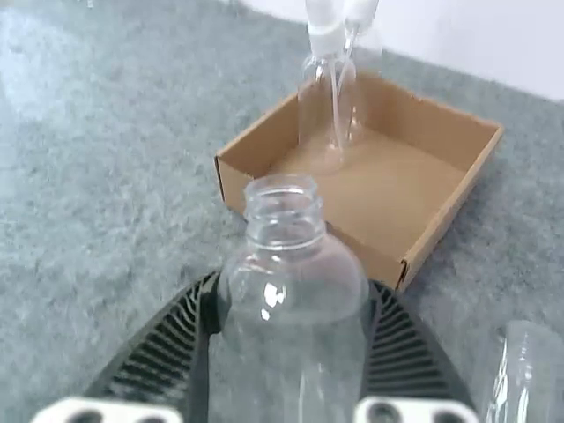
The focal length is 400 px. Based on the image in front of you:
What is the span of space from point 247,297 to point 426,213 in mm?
230

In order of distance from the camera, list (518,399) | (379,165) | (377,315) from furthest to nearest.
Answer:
(379,165) → (518,399) → (377,315)

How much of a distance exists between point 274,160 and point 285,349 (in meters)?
0.248

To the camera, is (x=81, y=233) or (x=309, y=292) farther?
(x=81, y=233)

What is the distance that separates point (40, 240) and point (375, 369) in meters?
0.291

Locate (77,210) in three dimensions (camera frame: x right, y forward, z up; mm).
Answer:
(-166, 312, 2)

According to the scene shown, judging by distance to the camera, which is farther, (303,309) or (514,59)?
(514,59)

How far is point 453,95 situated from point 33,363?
17.16 inches

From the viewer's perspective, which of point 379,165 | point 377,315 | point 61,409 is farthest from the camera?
point 379,165

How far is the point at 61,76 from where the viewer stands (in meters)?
0.421

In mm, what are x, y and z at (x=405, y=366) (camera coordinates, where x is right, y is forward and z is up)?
(26, 90, -35)

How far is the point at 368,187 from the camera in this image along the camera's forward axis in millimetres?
327

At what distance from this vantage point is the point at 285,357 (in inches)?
4.47

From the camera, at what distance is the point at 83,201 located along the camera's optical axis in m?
0.317

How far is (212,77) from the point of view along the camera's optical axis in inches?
16.39

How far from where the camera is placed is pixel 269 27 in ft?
1.610

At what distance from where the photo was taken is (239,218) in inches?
11.97

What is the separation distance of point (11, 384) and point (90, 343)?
4.8 cm

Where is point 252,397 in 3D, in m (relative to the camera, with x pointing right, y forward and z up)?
(-0.011, 0.120, -0.056)

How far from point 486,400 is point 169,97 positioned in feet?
1.187

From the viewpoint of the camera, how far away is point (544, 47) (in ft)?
1.334

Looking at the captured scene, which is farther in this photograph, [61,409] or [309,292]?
[309,292]

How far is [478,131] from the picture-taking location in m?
0.313
